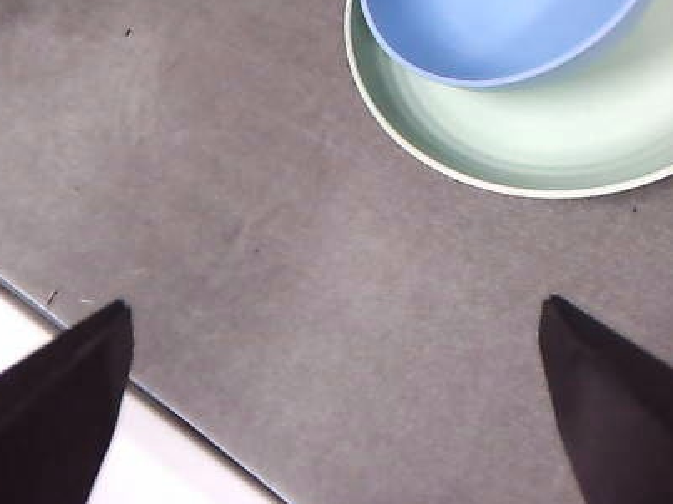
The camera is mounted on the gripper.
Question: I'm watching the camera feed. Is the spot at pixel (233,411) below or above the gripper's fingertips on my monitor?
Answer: below

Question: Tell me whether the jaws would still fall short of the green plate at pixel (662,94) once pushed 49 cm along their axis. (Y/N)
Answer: N

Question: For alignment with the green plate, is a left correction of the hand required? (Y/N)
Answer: N

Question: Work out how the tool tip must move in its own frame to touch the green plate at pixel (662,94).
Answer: right 14.3 cm, then down 2.8 cm, then forward 21.3 cm

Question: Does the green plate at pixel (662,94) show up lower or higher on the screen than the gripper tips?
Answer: higher

